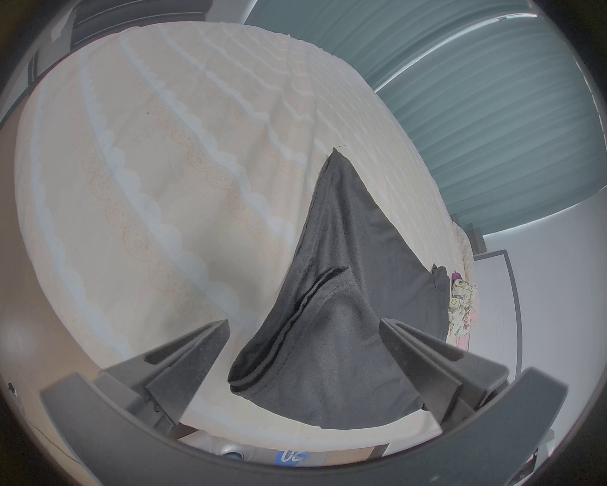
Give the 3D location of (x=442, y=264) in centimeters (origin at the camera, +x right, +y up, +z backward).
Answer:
(53.9, -8.1, -51.4)

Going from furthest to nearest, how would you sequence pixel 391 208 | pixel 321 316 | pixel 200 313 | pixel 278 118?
pixel 391 208 → pixel 278 118 → pixel 321 316 → pixel 200 313

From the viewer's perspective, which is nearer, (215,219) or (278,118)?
(215,219)

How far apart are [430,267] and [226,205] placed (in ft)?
1.711

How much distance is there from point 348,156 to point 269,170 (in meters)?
0.177

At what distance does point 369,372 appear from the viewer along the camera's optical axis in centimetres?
16.0

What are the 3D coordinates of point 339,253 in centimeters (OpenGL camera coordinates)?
(4.1, -1.1, -18.0)

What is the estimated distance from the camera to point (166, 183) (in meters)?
0.098

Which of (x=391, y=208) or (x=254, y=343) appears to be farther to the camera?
(x=391, y=208)

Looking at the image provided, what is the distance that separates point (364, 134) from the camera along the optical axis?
13.90 inches

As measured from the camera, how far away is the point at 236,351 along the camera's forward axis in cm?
10.2

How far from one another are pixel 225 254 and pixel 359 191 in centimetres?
20.7

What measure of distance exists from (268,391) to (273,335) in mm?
47

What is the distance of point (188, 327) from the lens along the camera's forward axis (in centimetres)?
8.8

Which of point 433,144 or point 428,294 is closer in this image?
point 428,294

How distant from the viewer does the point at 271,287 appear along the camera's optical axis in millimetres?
131

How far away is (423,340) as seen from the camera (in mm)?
58

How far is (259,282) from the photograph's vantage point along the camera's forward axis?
126 millimetres

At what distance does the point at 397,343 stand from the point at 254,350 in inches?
3.77

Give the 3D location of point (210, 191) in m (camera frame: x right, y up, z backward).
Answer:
(-0.073, 0.041, -0.118)

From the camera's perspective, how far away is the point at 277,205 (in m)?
0.153

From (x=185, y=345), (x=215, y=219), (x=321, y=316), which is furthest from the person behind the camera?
(x=321, y=316)
